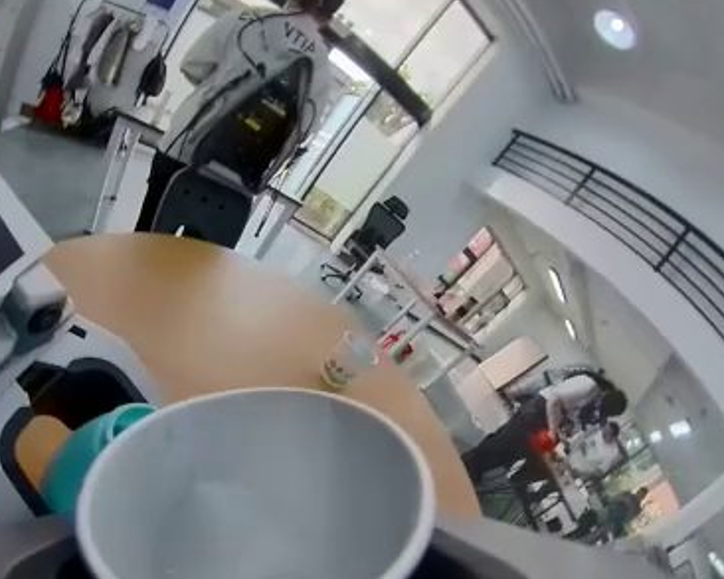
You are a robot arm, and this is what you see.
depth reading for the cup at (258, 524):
8.4 cm
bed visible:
no
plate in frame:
no
